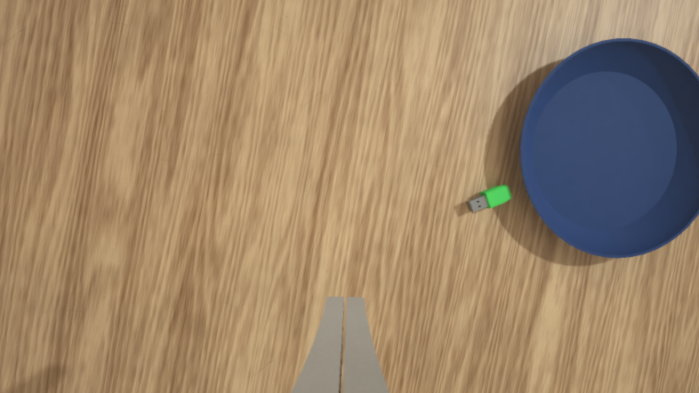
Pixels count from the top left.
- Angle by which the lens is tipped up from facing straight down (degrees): 8
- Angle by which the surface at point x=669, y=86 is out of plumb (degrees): 50
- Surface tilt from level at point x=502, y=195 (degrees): 4
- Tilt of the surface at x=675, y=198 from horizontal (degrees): 40
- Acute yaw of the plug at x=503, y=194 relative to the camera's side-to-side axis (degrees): 21
